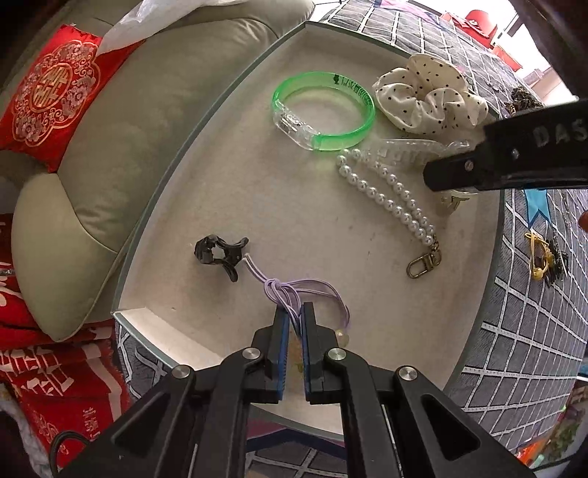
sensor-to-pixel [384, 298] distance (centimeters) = 13.5
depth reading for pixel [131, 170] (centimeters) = 27.2
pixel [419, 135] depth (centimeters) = 14.2
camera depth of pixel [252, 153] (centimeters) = 14.5
